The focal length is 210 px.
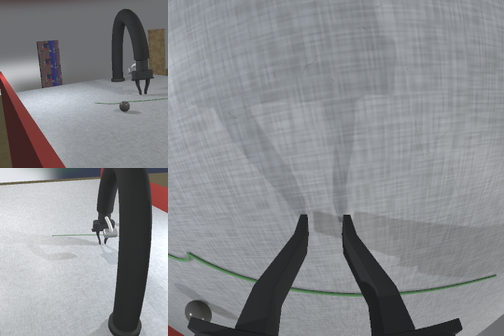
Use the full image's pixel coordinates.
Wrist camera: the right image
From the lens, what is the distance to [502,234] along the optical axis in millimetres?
153

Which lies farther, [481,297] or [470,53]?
[481,297]

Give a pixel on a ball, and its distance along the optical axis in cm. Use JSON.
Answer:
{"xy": [198, 311], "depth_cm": 17.7}

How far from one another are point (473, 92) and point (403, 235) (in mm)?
105

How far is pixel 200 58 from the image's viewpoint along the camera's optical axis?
0.078 m

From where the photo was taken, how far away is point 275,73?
0.280ft

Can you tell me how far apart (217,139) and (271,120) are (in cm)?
3.4

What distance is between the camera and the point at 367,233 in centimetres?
13.5

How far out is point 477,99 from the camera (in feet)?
0.304

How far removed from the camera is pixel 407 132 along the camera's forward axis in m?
0.102

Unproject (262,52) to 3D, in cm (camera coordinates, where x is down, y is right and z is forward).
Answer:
(-5.3, -3.3, 8.0)

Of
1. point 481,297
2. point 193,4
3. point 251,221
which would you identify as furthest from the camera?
point 481,297

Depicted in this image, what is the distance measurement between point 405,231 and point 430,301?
0.159m

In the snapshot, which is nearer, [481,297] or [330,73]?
[330,73]

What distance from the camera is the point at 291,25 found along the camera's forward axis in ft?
0.247

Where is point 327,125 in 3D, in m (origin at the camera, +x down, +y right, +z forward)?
(-0.021, -0.004, 0.099)

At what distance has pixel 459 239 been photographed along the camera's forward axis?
0.147 metres

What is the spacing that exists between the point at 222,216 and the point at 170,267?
0.144m
